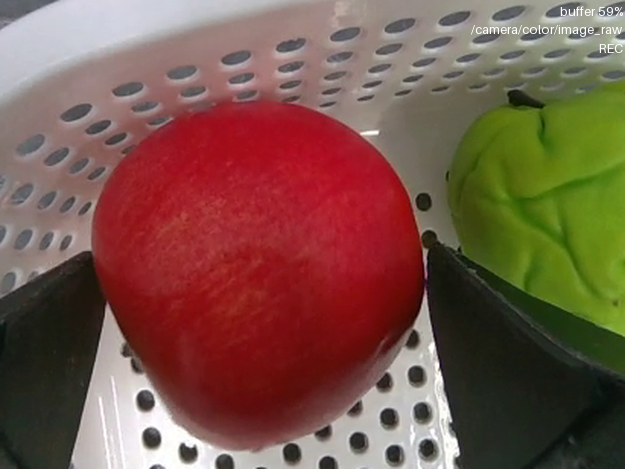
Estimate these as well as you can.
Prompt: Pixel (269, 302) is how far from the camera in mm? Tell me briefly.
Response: Looks like 111 mm.

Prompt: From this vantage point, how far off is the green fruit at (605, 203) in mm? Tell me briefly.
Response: It's about 129 mm away.

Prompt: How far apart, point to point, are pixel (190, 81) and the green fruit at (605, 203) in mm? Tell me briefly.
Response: That's roughly 91 mm.

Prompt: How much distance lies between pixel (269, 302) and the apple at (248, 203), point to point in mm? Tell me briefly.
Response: Straight line: 19 mm.

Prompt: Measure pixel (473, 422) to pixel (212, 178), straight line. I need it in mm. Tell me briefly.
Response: Somewhere around 70 mm.

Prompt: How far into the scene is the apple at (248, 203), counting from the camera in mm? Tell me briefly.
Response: It's about 113 mm away.

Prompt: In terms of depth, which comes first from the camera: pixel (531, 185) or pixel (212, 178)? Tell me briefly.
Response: Pixel (212, 178) is nearer the lens.

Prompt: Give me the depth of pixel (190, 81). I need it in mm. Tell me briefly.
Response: The depth is 124 mm.

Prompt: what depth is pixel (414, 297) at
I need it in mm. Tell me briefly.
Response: It's about 130 mm away.

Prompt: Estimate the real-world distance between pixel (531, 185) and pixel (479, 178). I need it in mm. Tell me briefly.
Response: It's about 13 mm.

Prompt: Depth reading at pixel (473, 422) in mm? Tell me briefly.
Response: Around 121 mm.

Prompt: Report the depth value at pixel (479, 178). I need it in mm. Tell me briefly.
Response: Close to 145 mm.

